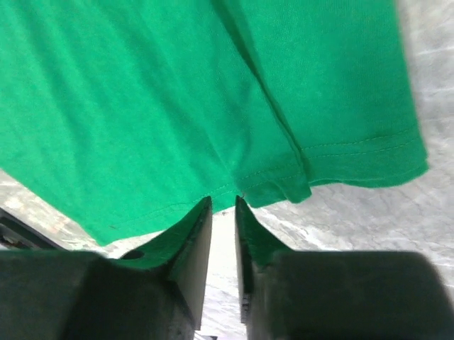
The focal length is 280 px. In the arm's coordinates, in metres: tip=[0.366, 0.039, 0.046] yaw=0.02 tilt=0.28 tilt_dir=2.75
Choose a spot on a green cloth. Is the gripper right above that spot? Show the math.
Green cloth: at (144, 108)
Where the gripper would land: (234, 172)
Error right in the picture ~ -0.054 m
Error up in the picture ~ 0.032 m
Picture right, in the arm's axes = (cos(yaw), sin(yaw)) = (cos(0.02), sin(0.02)) = (1.000, 0.020)
Picture up, in the arm's axes = (-sin(yaw), cos(yaw)) = (-0.020, 1.000)
Move = error right * picture right + error up * picture up = -0.054 * (1.000, 0.020) + 0.032 * (-0.020, 1.000) = (-0.055, 0.031) m
Goal = tip + move = (0.366, 0.039) + (-0.055, 0.031) = (0.311, 0.070) m
Distance to move = sqrt((-0.055)**2 + 0.031**2) = 0.063 m
Lined up (within 0.02 m)? 0.063 >= 0.02, so no
